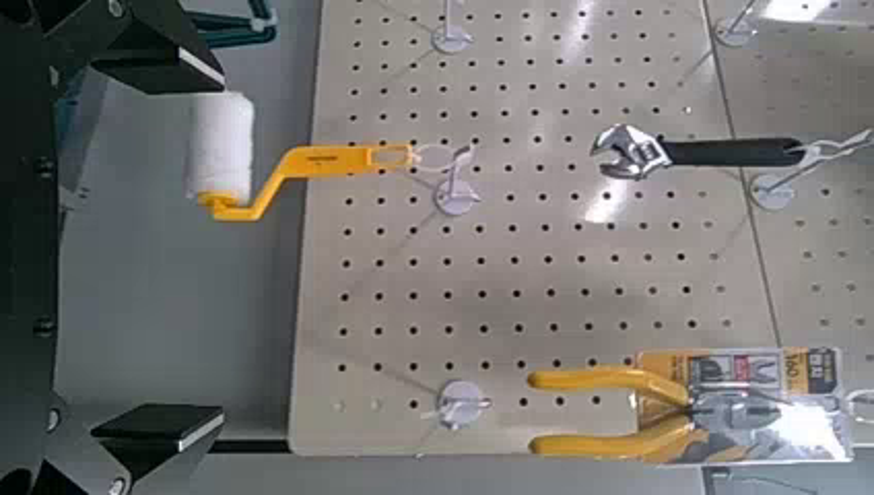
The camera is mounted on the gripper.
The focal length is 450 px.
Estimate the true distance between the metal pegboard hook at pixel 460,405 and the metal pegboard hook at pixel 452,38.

Around 0.349 m.

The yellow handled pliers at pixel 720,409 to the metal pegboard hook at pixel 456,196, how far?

Around 0.245 m.

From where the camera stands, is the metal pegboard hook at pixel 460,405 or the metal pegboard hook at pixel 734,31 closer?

The metal pegboard hook at pixel 460,405.

